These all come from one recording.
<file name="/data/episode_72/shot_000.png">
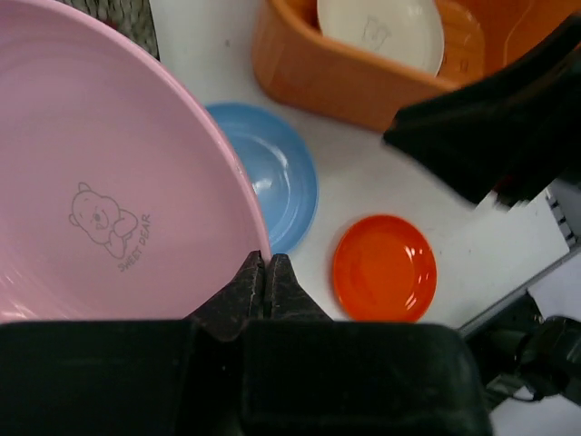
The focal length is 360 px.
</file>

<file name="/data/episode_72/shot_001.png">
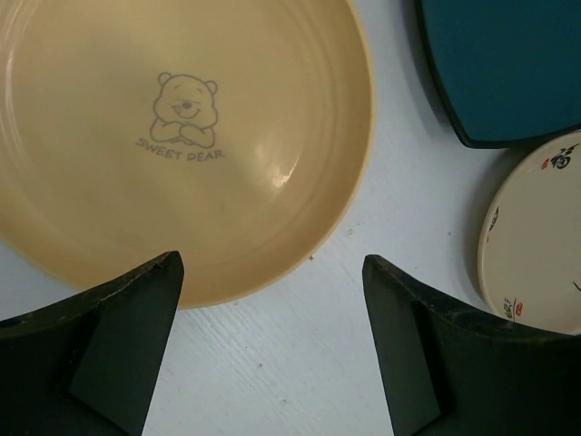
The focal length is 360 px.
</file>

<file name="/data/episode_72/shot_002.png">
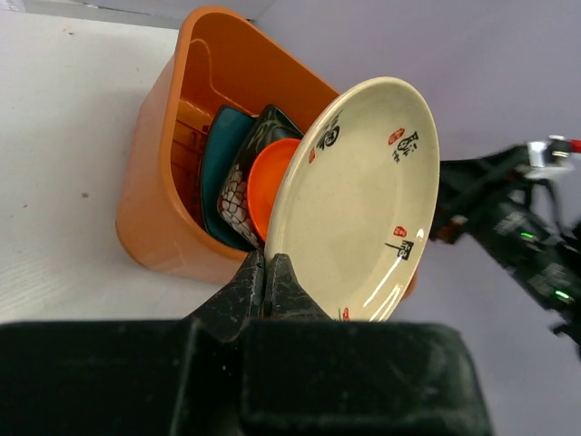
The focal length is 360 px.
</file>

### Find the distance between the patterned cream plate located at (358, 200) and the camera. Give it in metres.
About 0.197 metres.

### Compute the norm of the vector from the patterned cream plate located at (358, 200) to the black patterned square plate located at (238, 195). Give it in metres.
About 0.221 metres.

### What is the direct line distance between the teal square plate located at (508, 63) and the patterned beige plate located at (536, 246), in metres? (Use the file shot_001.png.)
About 0.133 metres.

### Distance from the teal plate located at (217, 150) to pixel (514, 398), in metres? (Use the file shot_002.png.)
About 0.684 metres.

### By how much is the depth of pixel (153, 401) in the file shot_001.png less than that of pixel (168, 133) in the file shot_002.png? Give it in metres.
0.061 metres.

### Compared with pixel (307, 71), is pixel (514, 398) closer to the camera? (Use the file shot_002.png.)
No.

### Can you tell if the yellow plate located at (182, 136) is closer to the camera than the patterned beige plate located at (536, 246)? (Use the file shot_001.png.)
Yes.

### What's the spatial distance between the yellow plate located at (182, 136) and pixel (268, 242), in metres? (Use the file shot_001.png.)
About 0.076 metres.

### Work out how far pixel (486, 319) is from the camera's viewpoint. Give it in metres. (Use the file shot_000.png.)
About 0.504 metres.

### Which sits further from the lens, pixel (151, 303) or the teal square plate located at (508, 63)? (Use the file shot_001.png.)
The teal square plate located at (508, 63).

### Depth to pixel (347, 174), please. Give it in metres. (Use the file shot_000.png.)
About 0.478 metres.

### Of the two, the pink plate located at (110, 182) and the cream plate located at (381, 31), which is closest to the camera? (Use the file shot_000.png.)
The pink plate.

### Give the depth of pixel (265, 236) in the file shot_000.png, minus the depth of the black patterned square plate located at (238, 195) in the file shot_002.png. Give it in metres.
-0.263 metres.

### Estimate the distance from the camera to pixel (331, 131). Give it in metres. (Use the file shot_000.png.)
About 0.480 metres.

